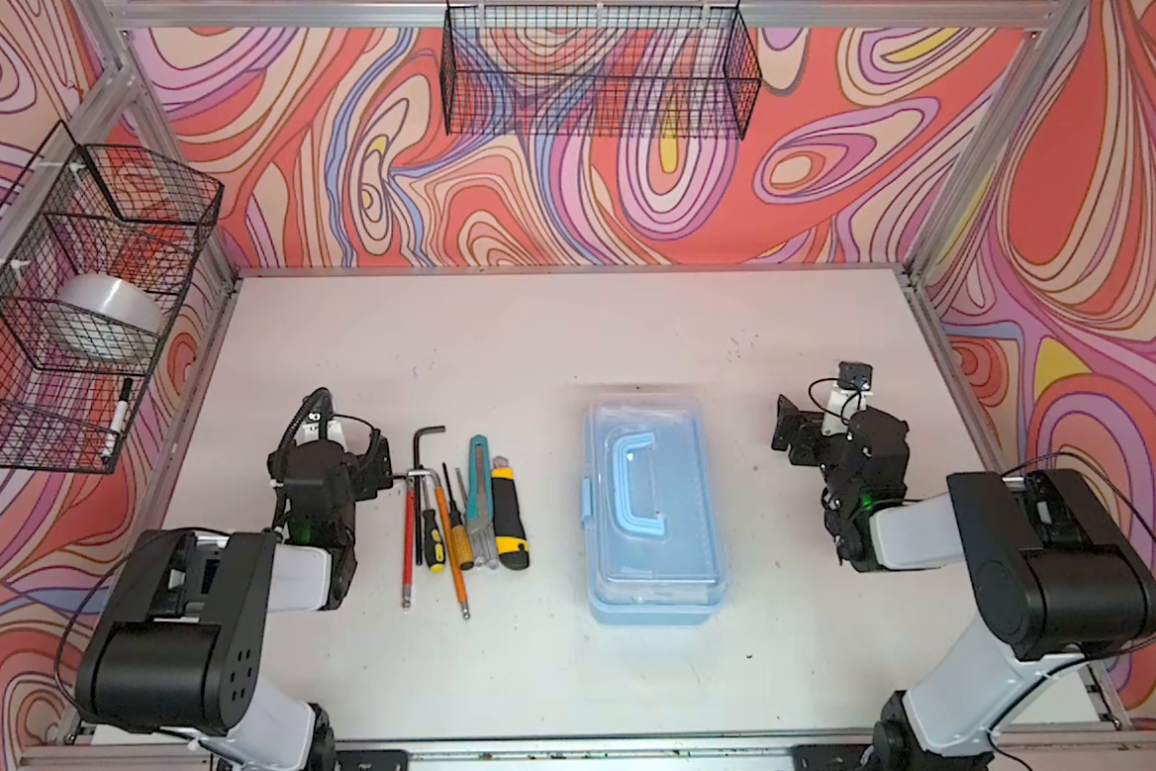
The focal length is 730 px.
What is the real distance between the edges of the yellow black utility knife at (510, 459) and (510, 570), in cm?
14.9
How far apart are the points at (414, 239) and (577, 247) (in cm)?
28.0
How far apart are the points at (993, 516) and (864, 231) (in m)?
0.813
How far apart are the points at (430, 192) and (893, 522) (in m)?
0.814
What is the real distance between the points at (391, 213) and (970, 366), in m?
0.958
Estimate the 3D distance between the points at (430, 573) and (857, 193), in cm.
88.5
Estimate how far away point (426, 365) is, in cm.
111.3
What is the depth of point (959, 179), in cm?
113.6
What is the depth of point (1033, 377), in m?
0.992
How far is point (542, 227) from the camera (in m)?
1.222
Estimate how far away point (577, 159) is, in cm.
112.8
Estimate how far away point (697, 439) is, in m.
0.941
